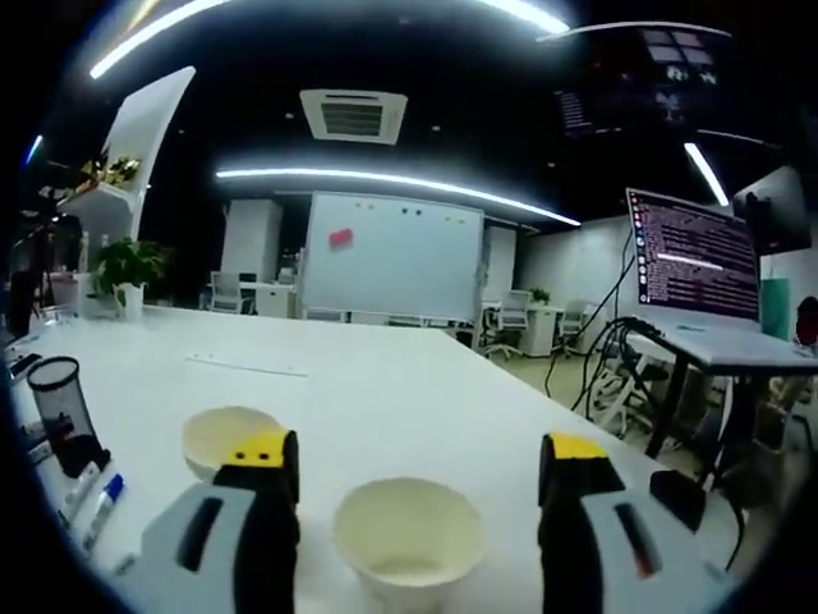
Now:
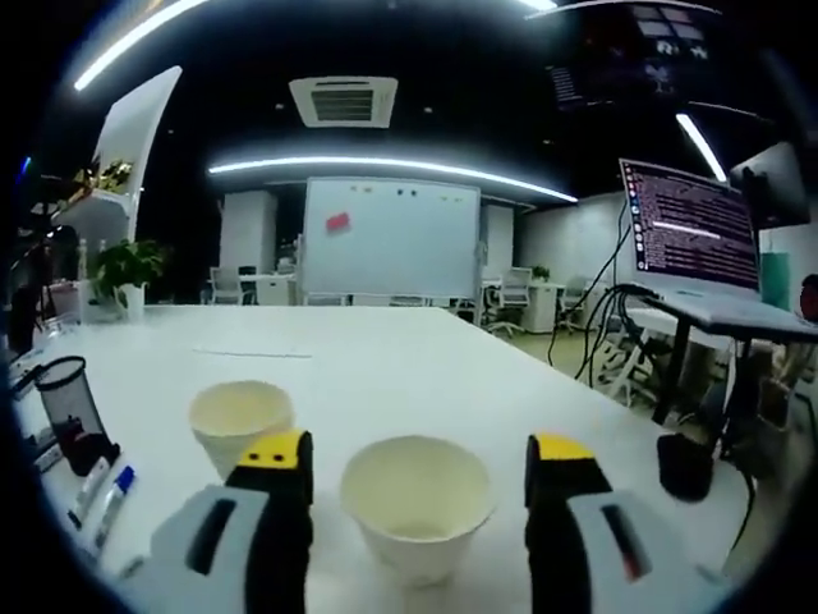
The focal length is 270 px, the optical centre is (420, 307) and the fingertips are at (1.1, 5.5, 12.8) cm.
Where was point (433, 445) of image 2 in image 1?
[425, 486]
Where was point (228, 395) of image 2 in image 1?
[220, 420]
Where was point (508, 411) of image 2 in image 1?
[502, 443]
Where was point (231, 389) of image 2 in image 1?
[224, 414]
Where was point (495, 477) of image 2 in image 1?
[487, 522]
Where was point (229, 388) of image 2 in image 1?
[222, 412]
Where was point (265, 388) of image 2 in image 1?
[257, 414]
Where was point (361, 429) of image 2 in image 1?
[353, 456]
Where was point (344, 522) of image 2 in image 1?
[335, 555]
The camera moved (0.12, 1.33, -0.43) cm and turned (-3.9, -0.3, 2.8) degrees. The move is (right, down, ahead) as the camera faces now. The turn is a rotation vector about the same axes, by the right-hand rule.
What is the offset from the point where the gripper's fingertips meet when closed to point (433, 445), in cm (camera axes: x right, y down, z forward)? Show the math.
Match in image 1: (425, 486)
Lens distortion: too large to triangulate
Depth by eye: about 12.9 cm
Right of the camera: about 0.7 cm
Down from the camera: about 7.2 cm
Offset = (right, down, depth) - fingertips = (0.7, 7.2, 12.9) - (1.1, 5.5, 12.8) = (-0.4, 1.7, 0.1) cm
Would the fingertips close on that exact spot? maybe
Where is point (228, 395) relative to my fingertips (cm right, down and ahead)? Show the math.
Match in image 1: (220, 420)
Lens distortion: too large to triangulate
Depth by eye: about 14.6 cm
Right of the camera: about -13.5 cm
Down from the camera: about 6.2 cm
Offset = (right, down, depth) - fingertips = (-13.5, 6.2, 14.6) - (1.1, 5.5, 12.8) = (-14.6, 0.7, 1.8) cm
Would the fingertips close on that exact spot? no
